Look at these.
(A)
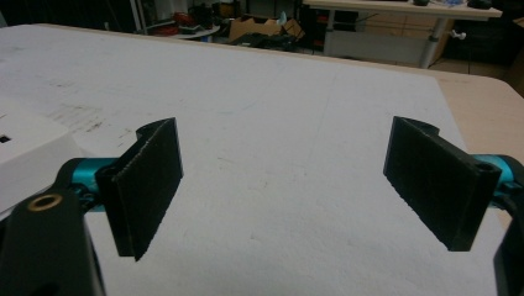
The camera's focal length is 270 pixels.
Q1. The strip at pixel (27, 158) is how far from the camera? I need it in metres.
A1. 0.160

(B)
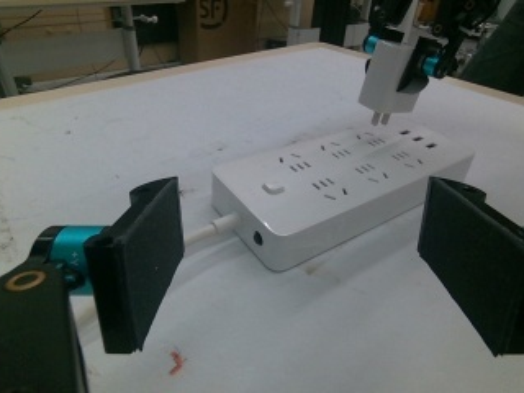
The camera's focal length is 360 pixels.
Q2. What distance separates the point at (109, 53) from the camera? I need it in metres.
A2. 1.808

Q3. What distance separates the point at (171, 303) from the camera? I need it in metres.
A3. 0.194

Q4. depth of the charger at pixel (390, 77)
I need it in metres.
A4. 0.261

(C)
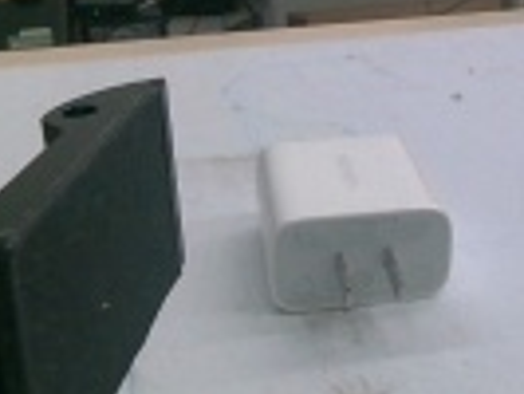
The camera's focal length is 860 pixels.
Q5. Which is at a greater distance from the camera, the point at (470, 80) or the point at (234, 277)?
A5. point at (470, 80)

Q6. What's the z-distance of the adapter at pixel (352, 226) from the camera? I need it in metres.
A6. 0.215

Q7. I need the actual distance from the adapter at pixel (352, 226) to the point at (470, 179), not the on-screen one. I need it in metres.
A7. 0.089

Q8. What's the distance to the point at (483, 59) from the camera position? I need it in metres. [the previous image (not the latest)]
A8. 1.034

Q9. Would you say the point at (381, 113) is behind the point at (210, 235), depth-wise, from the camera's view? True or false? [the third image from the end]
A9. true

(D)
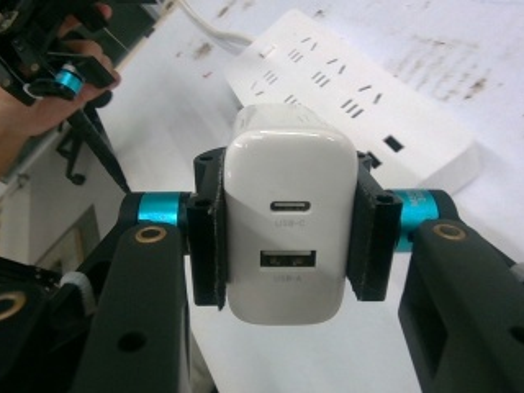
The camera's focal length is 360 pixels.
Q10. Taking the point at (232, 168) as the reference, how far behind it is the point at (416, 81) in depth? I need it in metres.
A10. 0.154

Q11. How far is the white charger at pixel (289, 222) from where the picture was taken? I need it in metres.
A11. 0.092

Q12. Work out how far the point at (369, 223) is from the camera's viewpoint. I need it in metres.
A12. 0.086

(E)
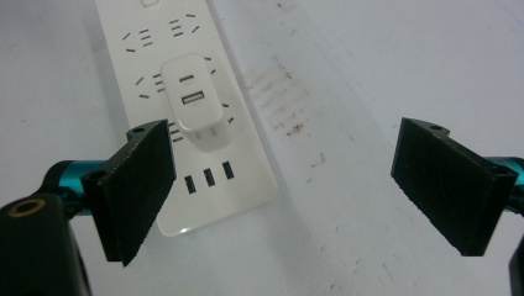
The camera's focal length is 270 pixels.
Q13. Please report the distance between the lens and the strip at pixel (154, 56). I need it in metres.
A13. 0.210

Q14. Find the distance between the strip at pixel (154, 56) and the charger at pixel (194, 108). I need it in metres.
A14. 0.067

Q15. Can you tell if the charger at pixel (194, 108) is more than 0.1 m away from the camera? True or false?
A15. true

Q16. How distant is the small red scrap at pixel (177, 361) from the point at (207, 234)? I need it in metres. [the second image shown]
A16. 0.075

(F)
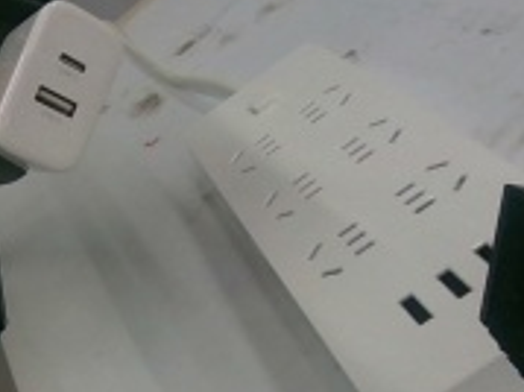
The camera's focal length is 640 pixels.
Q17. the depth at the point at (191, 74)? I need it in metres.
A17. 0.466

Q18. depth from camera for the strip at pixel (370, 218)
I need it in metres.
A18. 0.238

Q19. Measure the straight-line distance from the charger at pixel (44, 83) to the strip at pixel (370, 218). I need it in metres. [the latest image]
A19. 0.124

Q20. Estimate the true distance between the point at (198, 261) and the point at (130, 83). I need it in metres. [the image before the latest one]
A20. 0.146

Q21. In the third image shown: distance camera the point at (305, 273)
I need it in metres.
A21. 0.220

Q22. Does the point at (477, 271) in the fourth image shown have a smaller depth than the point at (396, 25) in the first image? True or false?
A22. true

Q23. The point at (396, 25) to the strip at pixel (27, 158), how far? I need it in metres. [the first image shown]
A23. 2.394

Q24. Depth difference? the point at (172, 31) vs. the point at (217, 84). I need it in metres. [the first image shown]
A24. 1.934

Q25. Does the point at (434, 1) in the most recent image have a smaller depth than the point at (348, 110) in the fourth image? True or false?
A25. false

